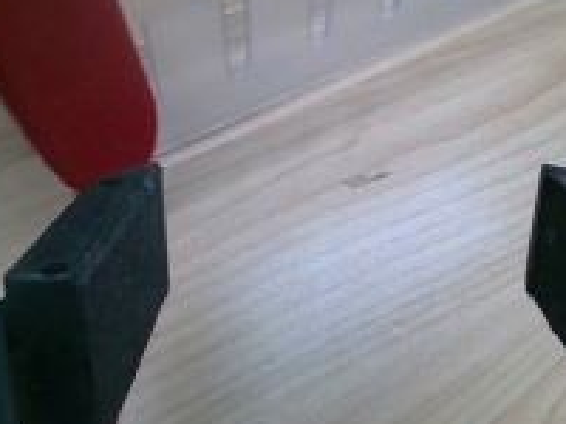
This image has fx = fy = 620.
Comparing the spot at 179,326 with the spot at 55,326, the object at greater depth is the spot at 179,326.
The image puts the spot at 346,66 at a depth of 319 mm.
Measured point to point, the spot at 179,326 and the spot at 55,326 are 172 mm apart.
